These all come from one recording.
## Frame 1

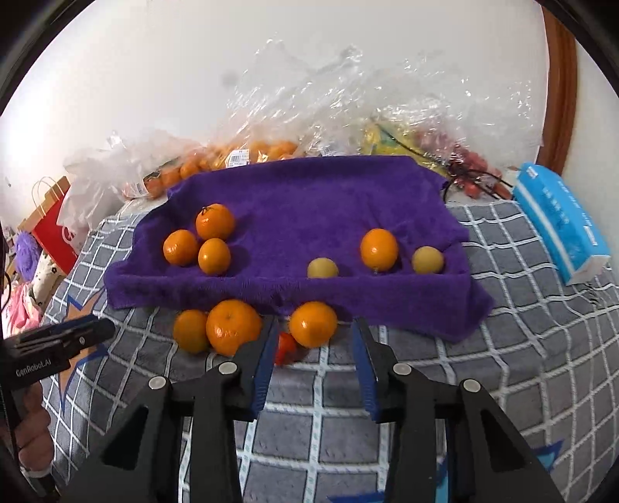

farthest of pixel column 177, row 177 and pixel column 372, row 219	Pixel column 177, row 177
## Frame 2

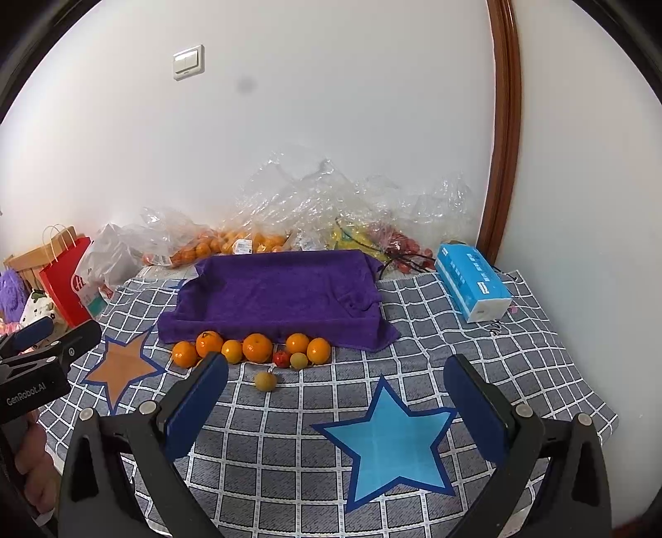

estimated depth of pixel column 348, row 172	574mm
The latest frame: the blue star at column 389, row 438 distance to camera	244mm
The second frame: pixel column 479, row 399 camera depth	72mm
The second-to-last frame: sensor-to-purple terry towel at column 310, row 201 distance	285mm
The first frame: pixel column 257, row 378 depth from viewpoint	75mm
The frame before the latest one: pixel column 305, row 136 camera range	346mm
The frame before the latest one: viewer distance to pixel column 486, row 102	283mm
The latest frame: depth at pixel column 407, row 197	591mm
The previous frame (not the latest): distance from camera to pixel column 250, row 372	76mm
